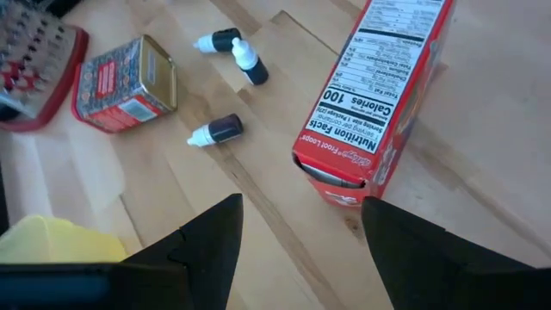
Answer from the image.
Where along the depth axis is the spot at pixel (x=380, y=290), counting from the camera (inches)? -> Roughly 6.7 inches.
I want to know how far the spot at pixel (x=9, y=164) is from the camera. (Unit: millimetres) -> Roughly 327 millimetres.
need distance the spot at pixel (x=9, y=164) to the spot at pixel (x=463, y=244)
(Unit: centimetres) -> Roughly 44.6 centimetres.
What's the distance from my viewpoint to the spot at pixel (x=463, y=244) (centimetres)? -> Roughly 6.7 centimetres.
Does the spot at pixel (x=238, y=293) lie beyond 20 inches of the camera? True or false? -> False.
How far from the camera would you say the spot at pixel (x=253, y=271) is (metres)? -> Roughly 0.198 metres.
